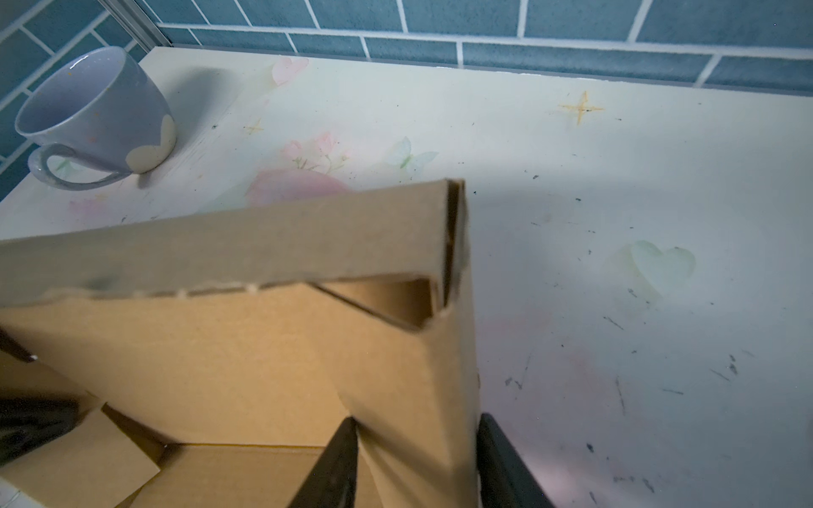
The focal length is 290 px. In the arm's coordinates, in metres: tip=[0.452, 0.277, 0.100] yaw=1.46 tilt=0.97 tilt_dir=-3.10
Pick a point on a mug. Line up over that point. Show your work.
Mug: at (97, 119)
Where the gripper would land: (410, 429)
Gap right in the image: about -0.297 m
Gap up in the image: about 0.239 m
Image right, in the arm's axes = (cos(yaw), sin(yaw)) = (cos(1.46), sin(1.46)) = (0.111, 0.994)
Image up, in the arm's axes = (-sin(yaw), cos(yaw)) = (-0.994, 0.111)
Move = gap right * image right + gap up * image up = -0.297 * (0.111, 0.994) + 0.239 * (-0.994, 0.111) = (-0.271, -0.269) m
Goal = tip + move = (0.452, 0.277) + (-0.271, -0.269) = (0.181, 0.008) m
Length of the move = sqrt((-0.271)^2 + (-0.269)^2) = 0.382 m
Lined up already (within 0.02 m)? 0.382 >= 0.02, so no
